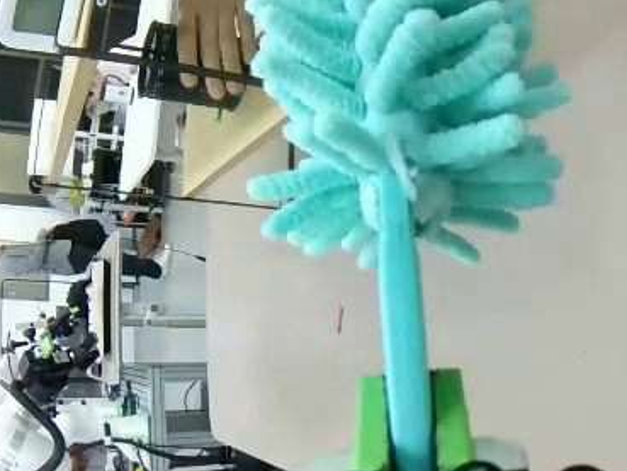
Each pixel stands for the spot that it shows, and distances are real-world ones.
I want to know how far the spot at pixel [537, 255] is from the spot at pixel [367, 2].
36.4 cm.

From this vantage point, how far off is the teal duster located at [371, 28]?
14.2 cm.

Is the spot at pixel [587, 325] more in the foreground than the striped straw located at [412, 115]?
I can't spot any striped straw.

